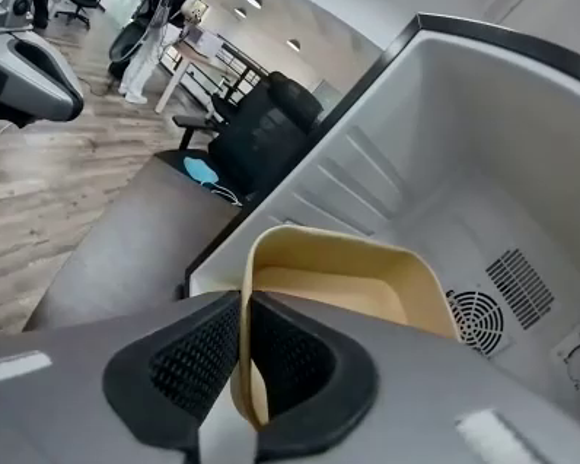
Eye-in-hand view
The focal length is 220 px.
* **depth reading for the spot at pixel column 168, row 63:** 2682 mm
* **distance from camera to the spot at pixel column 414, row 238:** 322 mm
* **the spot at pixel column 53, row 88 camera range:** 78 mm
